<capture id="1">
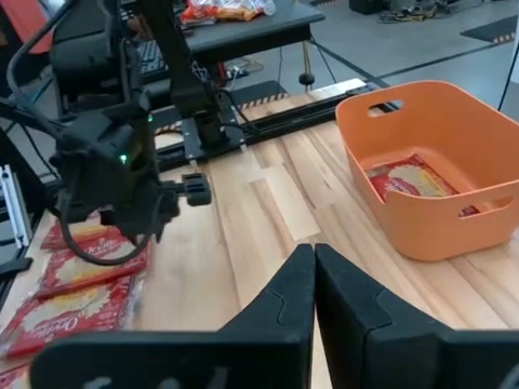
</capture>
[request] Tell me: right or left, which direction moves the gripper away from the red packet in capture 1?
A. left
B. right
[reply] B.
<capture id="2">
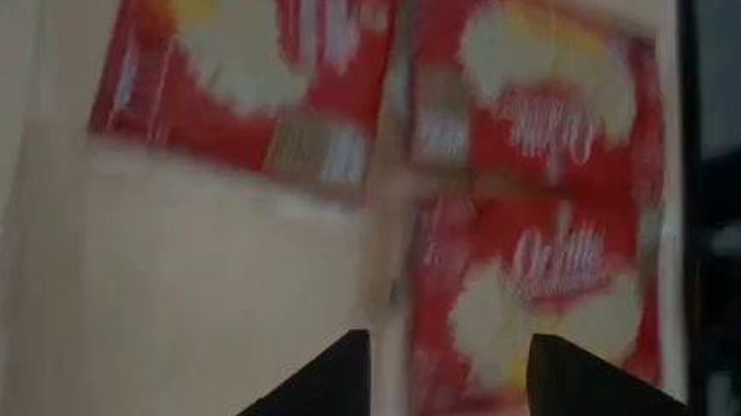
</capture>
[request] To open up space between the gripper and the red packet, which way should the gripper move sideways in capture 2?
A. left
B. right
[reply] A.
